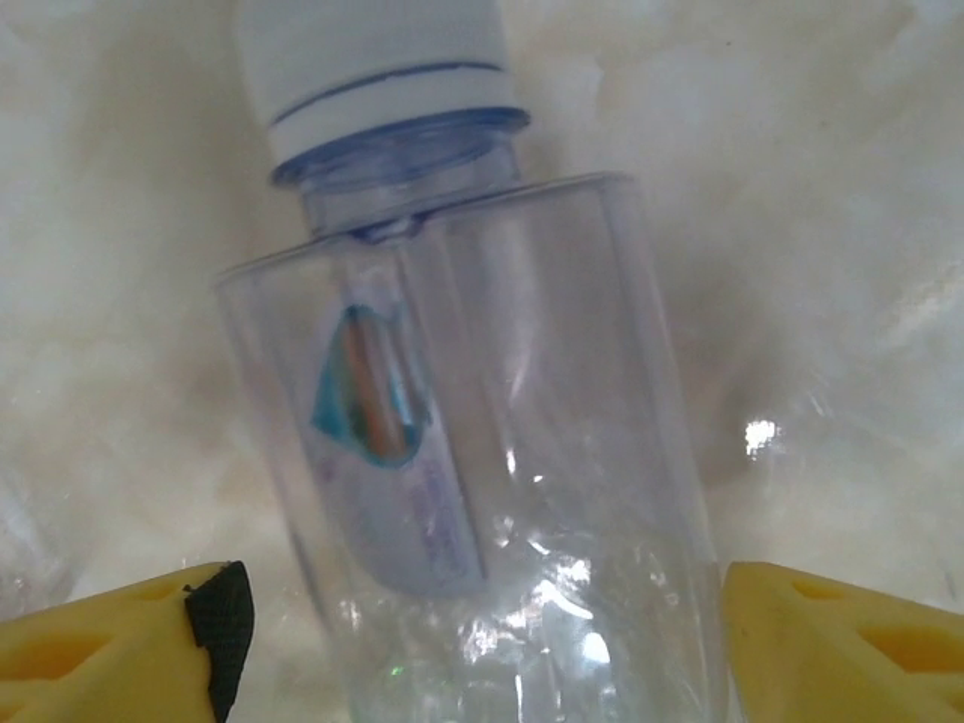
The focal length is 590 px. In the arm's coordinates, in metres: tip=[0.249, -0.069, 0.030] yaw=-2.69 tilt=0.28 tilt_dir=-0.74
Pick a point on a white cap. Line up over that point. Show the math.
White cap: pixel (336, 68)
Where the gripper would land: (497, 525)
Offset right in the image ≈ -0.023 m
Offset up in the image ≈ 0.079 m
Image right, in the arm's axes = (cos(yaw), sin(yaw)) = (cos(-2.69), sin(-2.69)) = (-0.900, -0.436)
Image up, in the arm's axes = (-sin(yaw), cos(yaw)) = (0.436, -0.900)
Move = offset right · image right + offset up · image up = -0.023 · (-0.900, -0.436) + 0.079 · (0.436, -0.900) = (0.055, -0.061) m
New position = tip + move = (0.249, -0.069) + (0.055, -0.061) = (0.304, -0.130) m
Length of the move = √(0.055² + (-0.061)²) = 0.082 m
Already lined up (within 0.02 m)? 0.082 ≥ 0.02, so no
